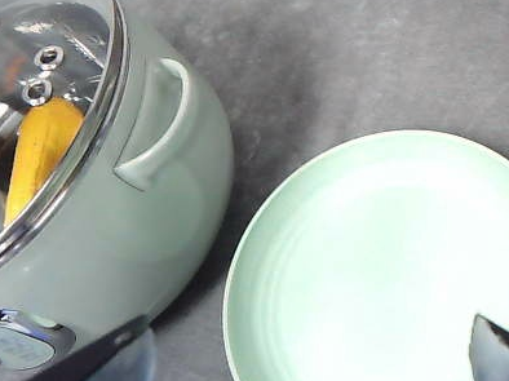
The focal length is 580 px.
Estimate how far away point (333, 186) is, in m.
0.382
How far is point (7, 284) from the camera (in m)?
0.303
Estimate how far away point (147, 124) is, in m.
0.322
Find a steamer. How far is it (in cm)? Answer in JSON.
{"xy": [149, 221], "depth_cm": 33.8}
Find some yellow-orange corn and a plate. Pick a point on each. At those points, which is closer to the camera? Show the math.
Yellow-orange corn: at (41, 156), depth ≈ 39.6 cm
Plate: at (399, 298), depth ≈ 34.2 cm
Comparison: 34.2 < 39.6
Closer to the camera: plate
